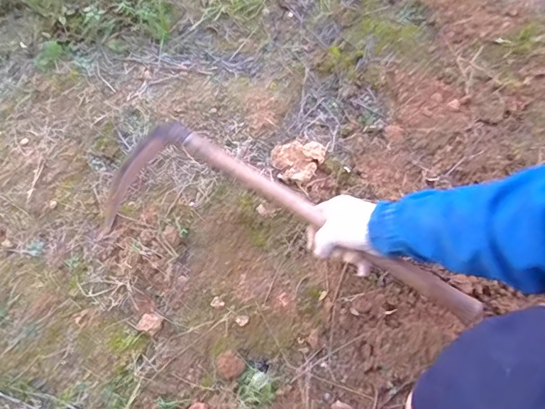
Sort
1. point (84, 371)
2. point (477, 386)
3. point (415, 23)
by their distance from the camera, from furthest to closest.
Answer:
1. point (415, 23)
2. point (84, 371)
3. point (477, 386)

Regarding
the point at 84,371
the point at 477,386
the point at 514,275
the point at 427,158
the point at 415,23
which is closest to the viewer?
the point at 477,386

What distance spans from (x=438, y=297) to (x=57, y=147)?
65.5 cm

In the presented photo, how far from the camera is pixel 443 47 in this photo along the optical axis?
90.1 cm

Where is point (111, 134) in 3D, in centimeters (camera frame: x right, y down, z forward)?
(-28.1, -12.2, 78.0)

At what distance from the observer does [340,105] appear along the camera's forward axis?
0.855m

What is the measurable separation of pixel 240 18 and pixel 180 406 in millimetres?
704

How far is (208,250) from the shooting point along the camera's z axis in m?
0.724

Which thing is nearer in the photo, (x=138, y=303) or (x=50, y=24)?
(x=138, y=303)

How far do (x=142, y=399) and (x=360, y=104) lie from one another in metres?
0.622

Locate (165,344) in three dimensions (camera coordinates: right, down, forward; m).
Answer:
(-0.161, 0.210, 0.673)

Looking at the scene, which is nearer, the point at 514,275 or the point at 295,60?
the point at 514,275

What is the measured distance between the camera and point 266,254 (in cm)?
72.2

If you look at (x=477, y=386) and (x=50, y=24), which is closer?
(x=477, y=386)

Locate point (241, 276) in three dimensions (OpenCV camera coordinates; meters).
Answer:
(-0.049, 0.113, 0.709)

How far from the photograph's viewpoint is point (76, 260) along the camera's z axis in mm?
712

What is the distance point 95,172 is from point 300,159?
13.82 inches

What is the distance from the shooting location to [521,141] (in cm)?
80.4

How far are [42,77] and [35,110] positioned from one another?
0.070 metres

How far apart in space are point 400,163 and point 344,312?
0.293 metres

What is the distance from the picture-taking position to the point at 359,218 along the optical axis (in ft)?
2.016

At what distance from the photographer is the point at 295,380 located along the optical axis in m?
0.673

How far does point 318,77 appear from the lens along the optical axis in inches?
34.02
